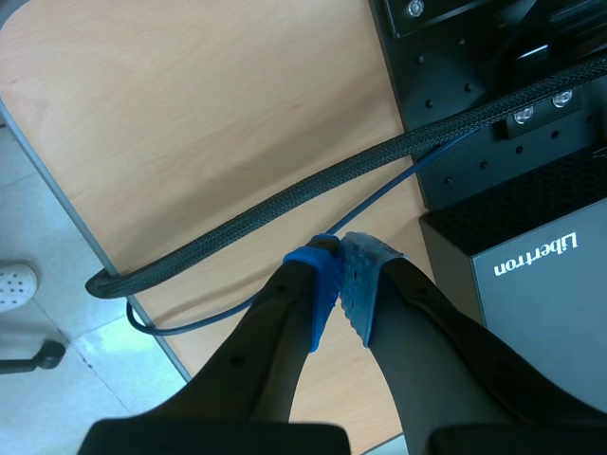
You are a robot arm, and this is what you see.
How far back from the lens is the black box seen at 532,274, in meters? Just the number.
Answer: 0.241
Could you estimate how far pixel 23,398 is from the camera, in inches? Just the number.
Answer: 42.7
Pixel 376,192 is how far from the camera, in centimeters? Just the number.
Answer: 28.1
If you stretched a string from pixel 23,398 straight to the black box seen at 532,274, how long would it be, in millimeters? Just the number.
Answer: 1372
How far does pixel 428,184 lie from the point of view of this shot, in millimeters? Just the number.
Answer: 281
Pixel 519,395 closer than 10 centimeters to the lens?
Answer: yes
